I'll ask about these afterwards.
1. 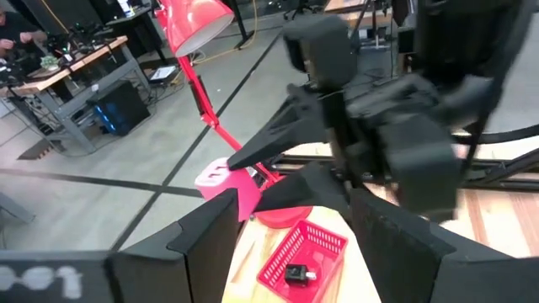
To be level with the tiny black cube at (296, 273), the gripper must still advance 0.30 meters.
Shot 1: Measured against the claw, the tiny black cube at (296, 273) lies right.
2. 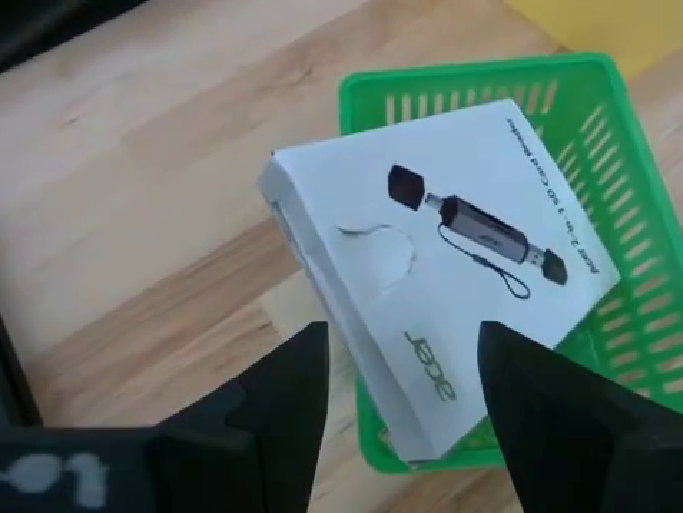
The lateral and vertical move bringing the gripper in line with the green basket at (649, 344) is 0.09 meters right and 0.03 meters down.
